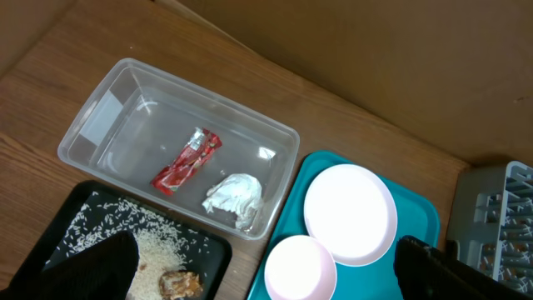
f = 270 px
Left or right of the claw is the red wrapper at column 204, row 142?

Left for the red wrapper at column 204, row 142.

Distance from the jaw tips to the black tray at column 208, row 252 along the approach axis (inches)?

Approximately 10.5 inches.

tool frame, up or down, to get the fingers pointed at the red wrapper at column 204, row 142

Move the gripper down.

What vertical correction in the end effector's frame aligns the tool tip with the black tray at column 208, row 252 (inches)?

Shift 11.3 inches down.

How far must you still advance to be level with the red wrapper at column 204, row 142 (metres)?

Roughly 0.368 metres ahead of the tips.

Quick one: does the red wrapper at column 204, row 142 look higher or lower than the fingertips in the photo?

The red wrapper at column 204, row 142 is higher in the photo.

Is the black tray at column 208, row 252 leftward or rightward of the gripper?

I'd say left.

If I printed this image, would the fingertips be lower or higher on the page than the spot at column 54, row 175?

In the image, the fingertips appear lower than the spot at column 54, row 175.

